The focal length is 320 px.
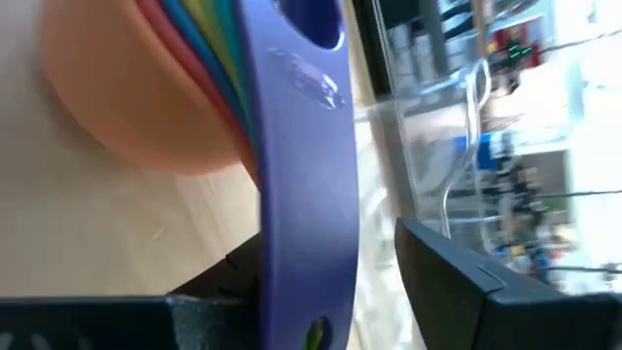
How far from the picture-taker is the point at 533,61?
2410 mm

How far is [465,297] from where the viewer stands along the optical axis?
0.07 m

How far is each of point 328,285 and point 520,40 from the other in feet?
9.93

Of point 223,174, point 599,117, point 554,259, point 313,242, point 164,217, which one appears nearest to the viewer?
point 313,242

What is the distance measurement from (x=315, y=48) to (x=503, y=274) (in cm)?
6.5

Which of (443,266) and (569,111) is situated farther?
(569,111)

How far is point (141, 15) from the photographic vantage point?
6.1cm

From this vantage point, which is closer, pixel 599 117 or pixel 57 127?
pixel 57 127

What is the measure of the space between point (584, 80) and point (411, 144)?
289.2 centimetres

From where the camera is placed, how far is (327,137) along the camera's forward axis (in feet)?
0.24

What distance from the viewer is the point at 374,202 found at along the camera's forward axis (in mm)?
305

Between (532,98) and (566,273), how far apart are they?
4.796 ft

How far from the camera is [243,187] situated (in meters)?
0.16

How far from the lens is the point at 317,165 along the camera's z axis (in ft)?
0.22

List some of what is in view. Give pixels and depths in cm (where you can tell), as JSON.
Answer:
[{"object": "orange cup", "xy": [126, 107]}, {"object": "purple handle", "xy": [302, 224], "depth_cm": 6.2}]

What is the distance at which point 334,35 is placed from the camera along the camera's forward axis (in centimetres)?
9.0

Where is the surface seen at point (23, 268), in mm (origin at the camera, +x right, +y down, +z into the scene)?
(-82, 26, 88)

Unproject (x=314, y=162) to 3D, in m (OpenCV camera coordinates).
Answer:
(0.000, -0.003, 0.067)
